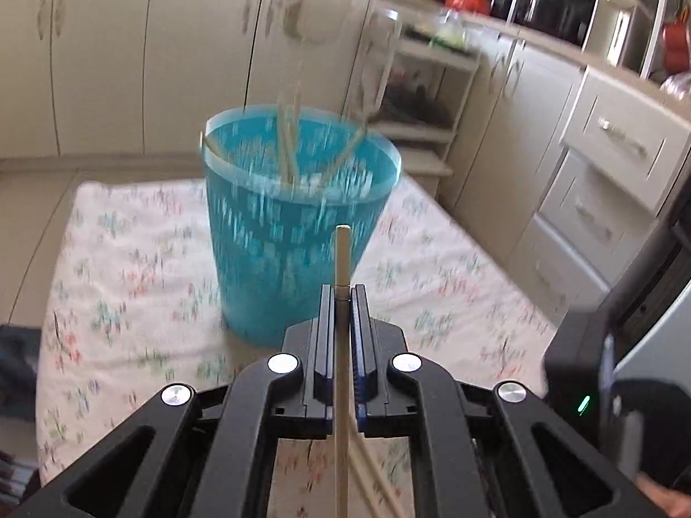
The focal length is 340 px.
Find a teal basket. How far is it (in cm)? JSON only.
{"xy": [272, 232], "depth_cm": 18.5}
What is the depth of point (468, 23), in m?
1.089
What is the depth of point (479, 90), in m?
1.082
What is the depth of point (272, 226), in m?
0.182
